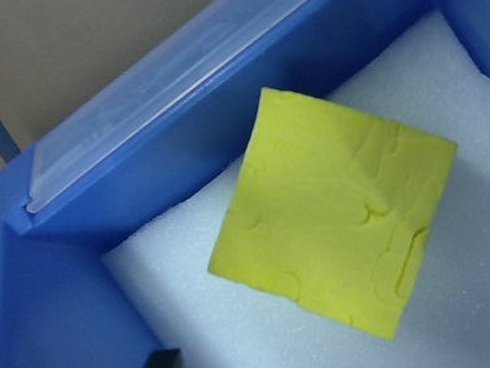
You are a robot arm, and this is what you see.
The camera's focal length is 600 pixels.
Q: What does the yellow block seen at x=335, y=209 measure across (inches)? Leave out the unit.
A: 2.3
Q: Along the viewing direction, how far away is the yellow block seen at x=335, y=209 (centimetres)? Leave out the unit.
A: 17.5
